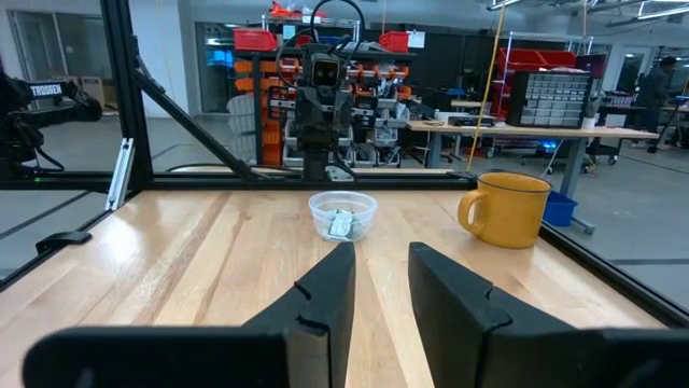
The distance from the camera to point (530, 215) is fifty-one centimetres.
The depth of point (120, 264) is forty-four centimetres.
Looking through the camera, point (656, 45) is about four hundred eighty-six centimetres away.
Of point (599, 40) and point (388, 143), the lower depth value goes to point (388, 143).
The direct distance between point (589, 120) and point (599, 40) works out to three hundred forty centimetres.
